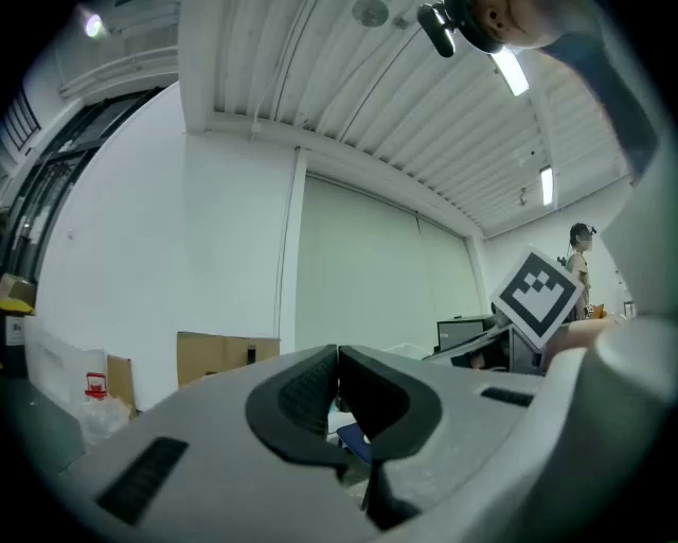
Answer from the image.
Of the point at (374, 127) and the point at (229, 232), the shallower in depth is the point at (229, 232).
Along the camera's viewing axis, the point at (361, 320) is 4.6 feet out.
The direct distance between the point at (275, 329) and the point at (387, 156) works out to 7.5 feet.
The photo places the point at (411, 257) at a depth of 6.5 feet.
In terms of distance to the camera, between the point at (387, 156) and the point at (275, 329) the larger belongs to the point at (387, 156).
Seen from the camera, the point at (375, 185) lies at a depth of 6.1 feet.
